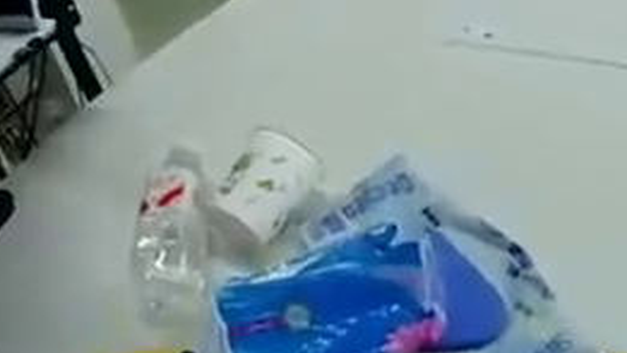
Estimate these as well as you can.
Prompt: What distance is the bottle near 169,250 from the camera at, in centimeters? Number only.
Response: 34.4

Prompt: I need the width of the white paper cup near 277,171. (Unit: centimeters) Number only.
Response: 5.8

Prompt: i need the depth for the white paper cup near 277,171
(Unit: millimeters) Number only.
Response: 378

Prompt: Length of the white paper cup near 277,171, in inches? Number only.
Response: 3.5

